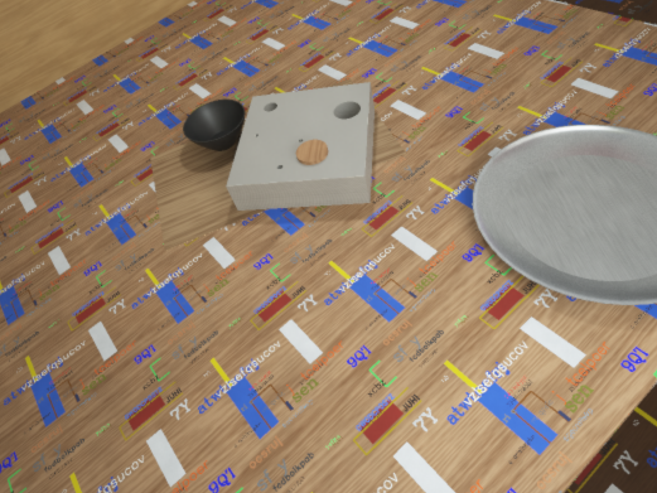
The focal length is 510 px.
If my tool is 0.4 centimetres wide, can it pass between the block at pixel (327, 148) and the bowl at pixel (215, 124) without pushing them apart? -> Yep
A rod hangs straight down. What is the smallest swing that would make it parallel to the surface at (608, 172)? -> 90°
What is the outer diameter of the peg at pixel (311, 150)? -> 4.5 centimetres
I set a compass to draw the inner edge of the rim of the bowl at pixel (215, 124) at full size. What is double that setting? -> 10.2 centimetres
